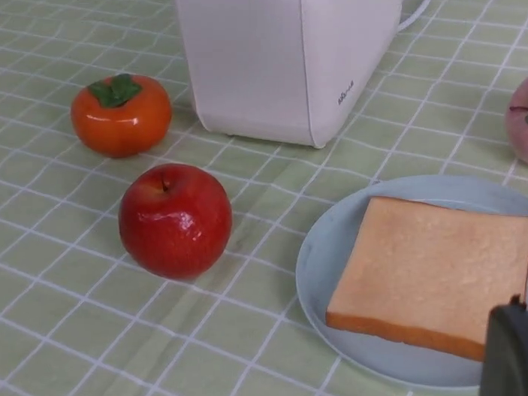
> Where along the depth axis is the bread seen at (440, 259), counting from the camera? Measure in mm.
432 mm
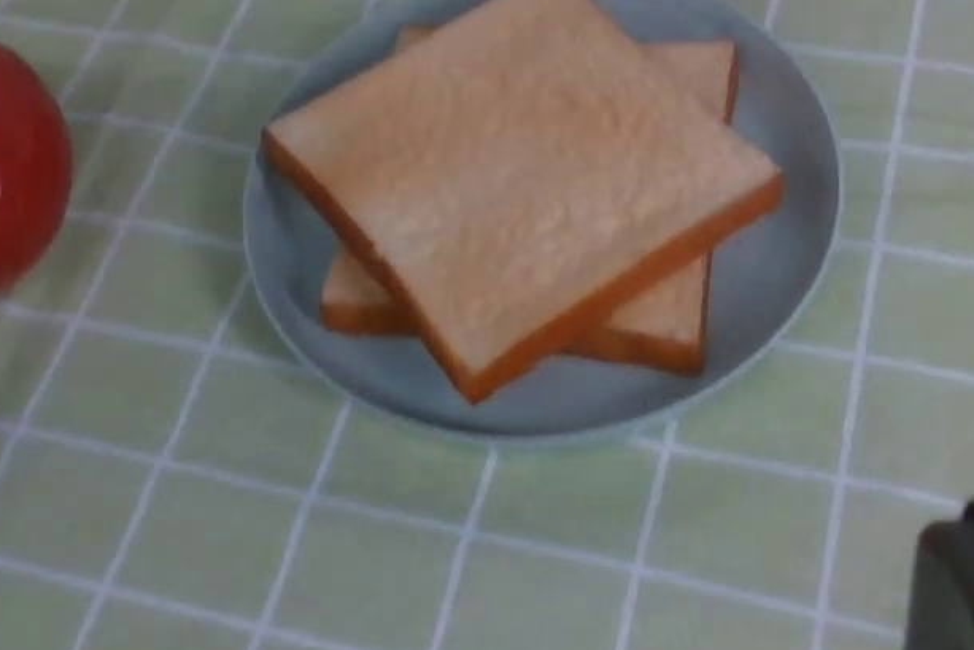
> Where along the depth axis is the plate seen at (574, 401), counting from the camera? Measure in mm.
419 mm
